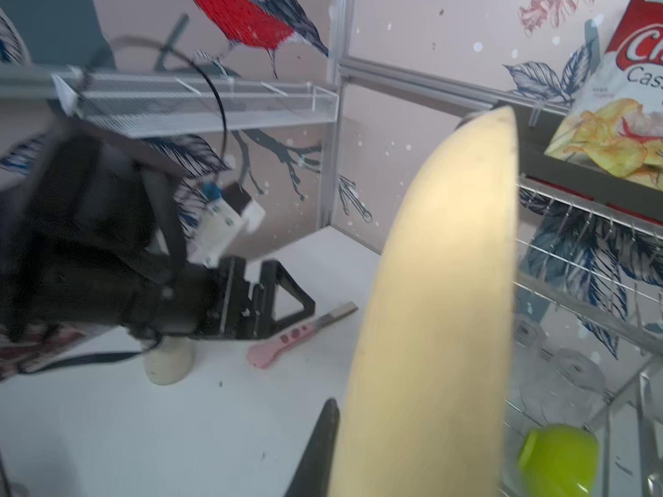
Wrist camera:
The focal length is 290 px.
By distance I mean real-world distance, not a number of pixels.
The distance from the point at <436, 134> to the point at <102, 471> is 760 mm.
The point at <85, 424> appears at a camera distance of 434 mm.
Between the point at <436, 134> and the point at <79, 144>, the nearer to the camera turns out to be the point at <79, 144>.
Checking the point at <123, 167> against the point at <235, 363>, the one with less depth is the point at <123, 167>.
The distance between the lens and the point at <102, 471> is 394 mm.
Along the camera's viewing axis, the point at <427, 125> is 648 mm out.
